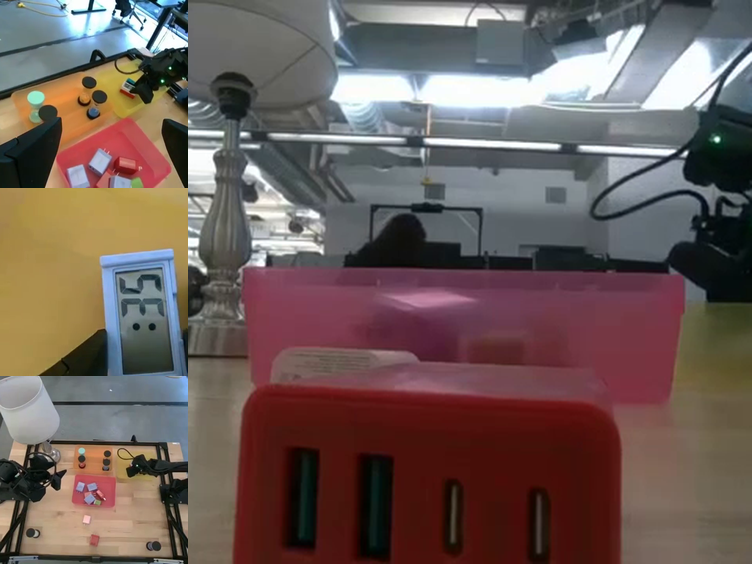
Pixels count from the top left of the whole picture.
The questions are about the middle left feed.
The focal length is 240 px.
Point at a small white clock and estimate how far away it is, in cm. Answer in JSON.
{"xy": [145, 319], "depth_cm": 10.8}
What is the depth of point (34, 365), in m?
0.133
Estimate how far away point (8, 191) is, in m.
0.159
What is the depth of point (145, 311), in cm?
10.8
